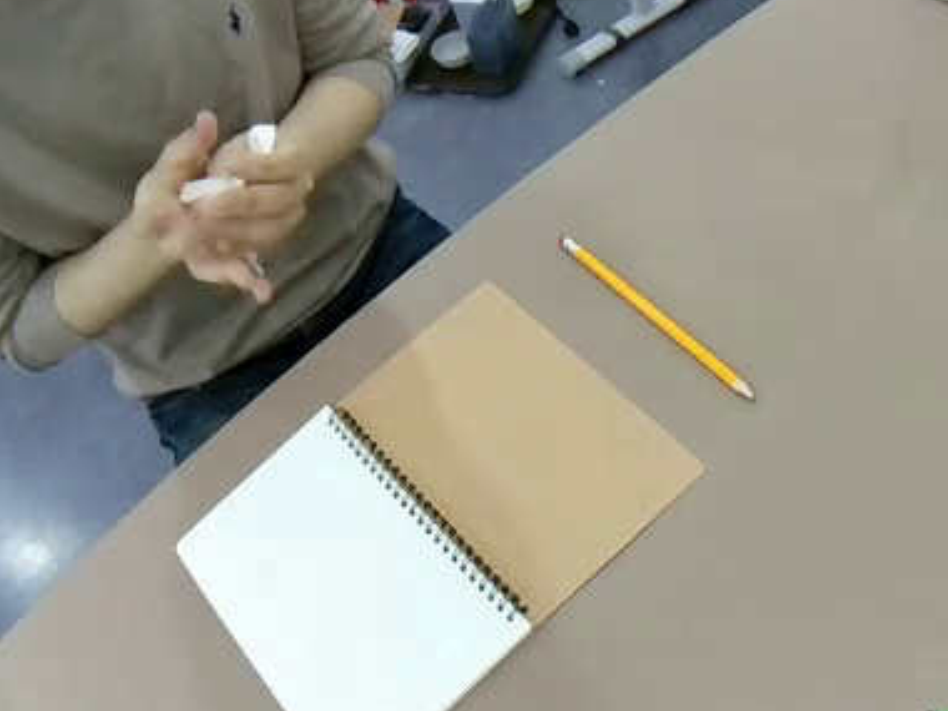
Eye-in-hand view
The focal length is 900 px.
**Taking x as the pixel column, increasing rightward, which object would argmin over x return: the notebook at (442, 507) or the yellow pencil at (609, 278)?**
the notebook

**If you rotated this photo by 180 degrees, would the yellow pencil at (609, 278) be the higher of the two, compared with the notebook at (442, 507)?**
no

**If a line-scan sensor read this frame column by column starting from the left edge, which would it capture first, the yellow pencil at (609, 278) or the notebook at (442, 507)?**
the notebook

